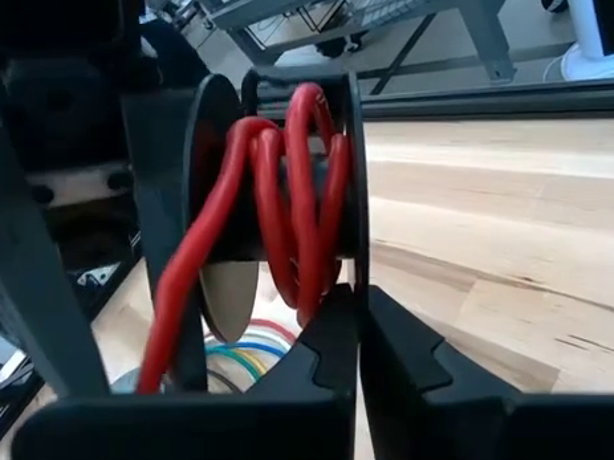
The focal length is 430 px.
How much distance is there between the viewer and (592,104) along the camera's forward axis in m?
0.298

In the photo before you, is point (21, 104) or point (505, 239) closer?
point (21, 104)

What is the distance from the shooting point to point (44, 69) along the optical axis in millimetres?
120

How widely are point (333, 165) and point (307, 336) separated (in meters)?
0.048

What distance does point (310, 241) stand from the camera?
0.100m

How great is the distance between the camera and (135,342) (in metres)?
0.514

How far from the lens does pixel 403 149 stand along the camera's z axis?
0.419 meters

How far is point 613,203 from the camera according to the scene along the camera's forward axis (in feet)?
0.850

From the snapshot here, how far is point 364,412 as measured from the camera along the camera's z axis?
0.282m

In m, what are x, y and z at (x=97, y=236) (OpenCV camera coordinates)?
(-0.070, 0.002, 0.146)

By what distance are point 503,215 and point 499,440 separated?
29.5 centimetres

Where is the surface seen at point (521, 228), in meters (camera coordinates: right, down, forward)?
(0.148, -0.001, 0.289)

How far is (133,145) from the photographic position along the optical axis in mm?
116

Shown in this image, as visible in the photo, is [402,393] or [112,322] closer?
[402,393]

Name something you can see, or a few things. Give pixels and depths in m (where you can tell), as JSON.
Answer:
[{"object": "red wire", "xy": [293, 191]}, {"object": "black spool", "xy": [195, 191], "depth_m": 0.106}]

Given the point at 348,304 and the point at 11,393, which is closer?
the point at 348,304

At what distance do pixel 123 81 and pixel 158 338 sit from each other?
8.8 centimetres

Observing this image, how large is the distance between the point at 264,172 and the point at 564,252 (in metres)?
0.234
